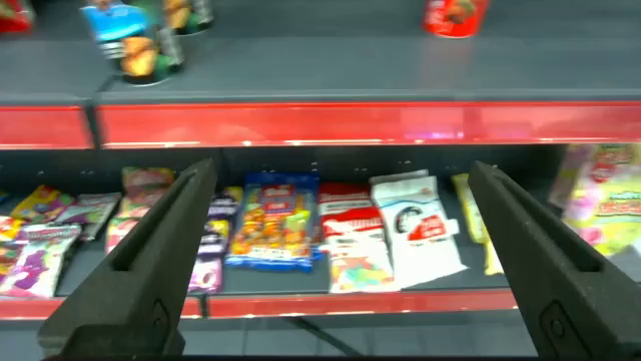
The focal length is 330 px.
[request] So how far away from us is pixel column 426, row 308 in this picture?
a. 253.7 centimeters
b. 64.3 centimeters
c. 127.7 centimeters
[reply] b.
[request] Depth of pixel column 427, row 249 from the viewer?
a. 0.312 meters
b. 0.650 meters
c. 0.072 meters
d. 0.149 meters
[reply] b.
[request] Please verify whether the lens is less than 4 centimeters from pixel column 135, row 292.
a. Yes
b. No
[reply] b.
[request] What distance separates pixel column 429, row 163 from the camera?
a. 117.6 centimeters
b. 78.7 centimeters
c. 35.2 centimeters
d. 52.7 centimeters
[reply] b.
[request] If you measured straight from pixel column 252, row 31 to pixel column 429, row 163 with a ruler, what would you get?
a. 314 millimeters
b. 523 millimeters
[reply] b.
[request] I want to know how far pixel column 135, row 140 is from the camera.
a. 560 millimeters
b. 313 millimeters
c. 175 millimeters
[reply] b.
